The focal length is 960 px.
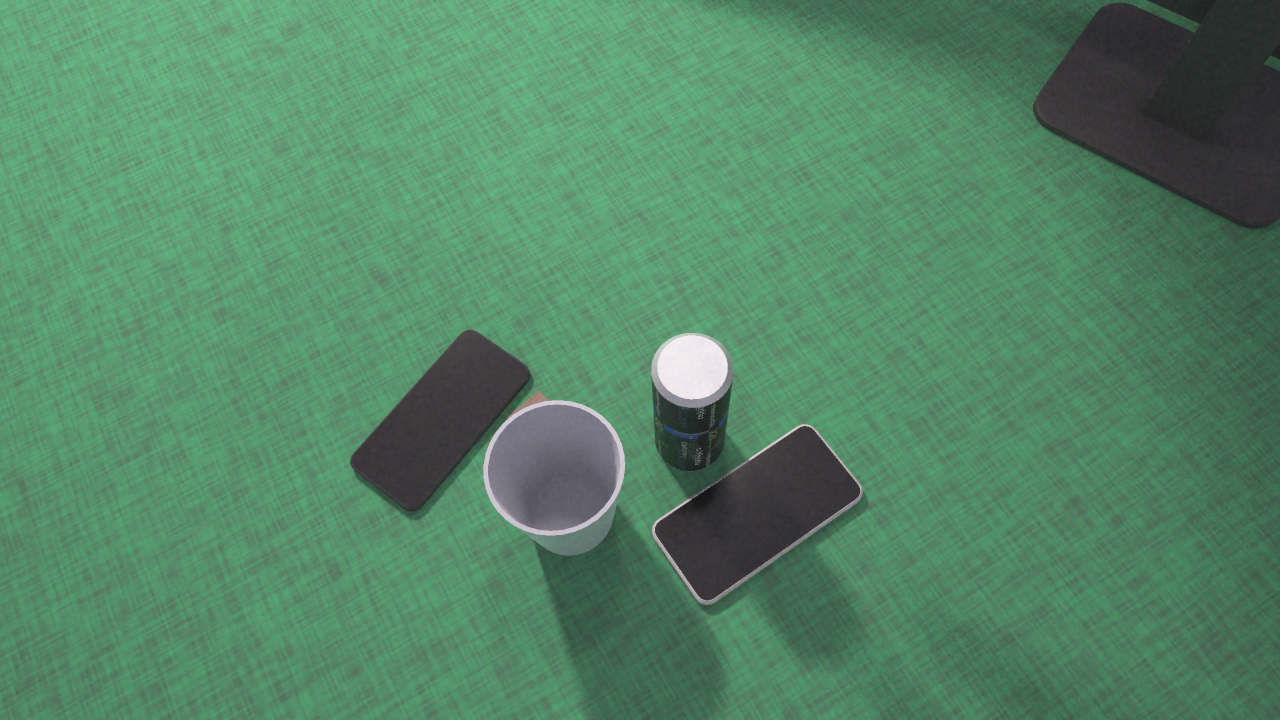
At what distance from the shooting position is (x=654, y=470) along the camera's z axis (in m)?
0.726

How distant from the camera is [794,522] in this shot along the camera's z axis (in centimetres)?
69.7

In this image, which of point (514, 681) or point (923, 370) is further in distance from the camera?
point (923, 370)

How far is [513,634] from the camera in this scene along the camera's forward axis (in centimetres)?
67.8

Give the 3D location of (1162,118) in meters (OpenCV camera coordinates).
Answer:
(0.451, -0.209, 0.830)

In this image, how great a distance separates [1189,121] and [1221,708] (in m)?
0.475

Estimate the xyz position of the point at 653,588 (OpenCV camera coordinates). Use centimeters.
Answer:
(1.0, 16.4, 68.8)

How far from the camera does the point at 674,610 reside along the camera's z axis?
68.1cm

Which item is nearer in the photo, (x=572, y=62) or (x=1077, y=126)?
(x=1077, y=126)

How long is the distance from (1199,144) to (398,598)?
756 mm

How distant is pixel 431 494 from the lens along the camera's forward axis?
72.0cm

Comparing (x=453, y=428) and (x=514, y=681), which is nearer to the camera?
(x=514, y=681)

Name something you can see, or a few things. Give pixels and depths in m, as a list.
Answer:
- cup [556, 474]: 0.718 m

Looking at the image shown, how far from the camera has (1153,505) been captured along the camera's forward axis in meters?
0.702

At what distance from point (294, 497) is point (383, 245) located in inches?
8.90

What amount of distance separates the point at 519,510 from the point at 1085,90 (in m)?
0.617

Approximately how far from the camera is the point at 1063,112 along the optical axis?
0.843m

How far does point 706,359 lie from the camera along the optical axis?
0.616m
